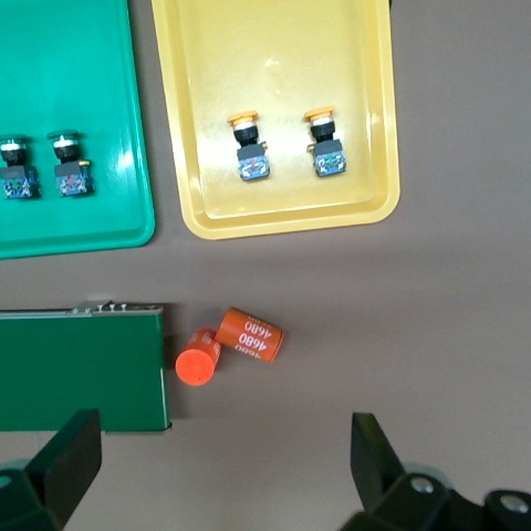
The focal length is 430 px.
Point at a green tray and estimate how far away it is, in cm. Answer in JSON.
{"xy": [32, 69], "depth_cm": 53.0}
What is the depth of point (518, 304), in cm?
55.4
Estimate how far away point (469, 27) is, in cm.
50.2
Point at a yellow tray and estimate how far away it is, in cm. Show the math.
Pixel: (276, 58)
Endpoints: (169, 120), (394, 107)
Size in pixels = √((394 − 169)² + (120 − 107)²) = 225 px
True size ≈ 26.8 cm
Depth = focal length × true size ÷ size in pixels = 430 × 26.8 ÷ 225 = 51.2 cm
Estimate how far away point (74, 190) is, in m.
0.53
